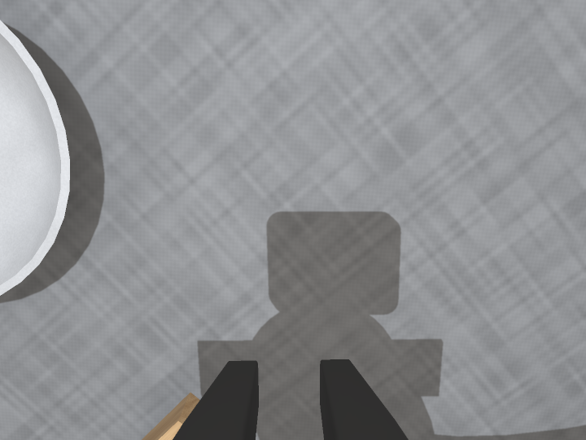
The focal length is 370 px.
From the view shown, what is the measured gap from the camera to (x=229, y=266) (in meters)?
0.150

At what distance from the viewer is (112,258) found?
0.150 meters

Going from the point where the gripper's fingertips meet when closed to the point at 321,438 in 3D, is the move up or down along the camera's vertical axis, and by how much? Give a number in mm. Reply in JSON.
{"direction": "down", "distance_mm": 59}

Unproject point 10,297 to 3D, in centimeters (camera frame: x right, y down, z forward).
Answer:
(-11.7, 3.2, 15.5)

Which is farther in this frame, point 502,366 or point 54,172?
point 502,366

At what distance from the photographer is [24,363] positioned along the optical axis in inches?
6.34

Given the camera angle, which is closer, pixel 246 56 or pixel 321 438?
pixel 246 56

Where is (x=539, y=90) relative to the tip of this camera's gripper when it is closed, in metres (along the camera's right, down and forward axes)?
(0.090, -0.085, 0.046)

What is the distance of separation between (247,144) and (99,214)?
2.55 inches

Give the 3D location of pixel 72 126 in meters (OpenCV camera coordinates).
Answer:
(-0.083, -0.035, 0.140)

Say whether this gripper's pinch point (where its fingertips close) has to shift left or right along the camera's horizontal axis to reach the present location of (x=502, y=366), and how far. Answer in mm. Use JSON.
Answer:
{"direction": "right", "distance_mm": 89}

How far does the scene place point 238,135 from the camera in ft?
0.458

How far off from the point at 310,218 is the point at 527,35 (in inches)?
3.95

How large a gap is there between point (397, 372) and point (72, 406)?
0.468 feet

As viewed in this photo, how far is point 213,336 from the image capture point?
0.515 feet

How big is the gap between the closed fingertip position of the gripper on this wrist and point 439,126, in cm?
10.4

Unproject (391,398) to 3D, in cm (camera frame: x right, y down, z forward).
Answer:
(4.3, 7.7, 16.2)

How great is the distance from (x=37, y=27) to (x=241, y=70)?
74 millimetres

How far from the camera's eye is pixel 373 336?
156 millimetres

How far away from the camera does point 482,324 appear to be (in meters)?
0.154

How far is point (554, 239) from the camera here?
5.76 inches

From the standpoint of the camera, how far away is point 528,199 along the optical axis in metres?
0.143

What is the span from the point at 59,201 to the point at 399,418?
0.160 m
